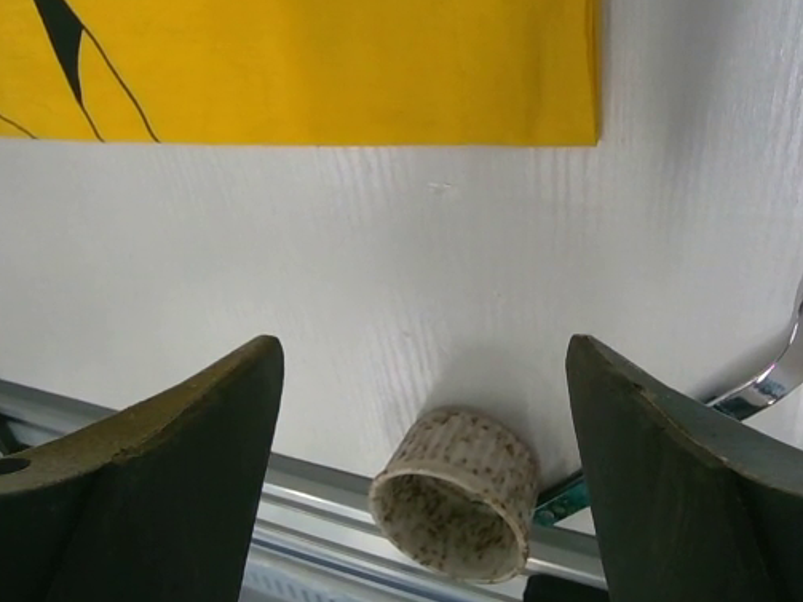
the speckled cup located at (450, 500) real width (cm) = 6.3
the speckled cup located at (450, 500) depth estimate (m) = 0.300
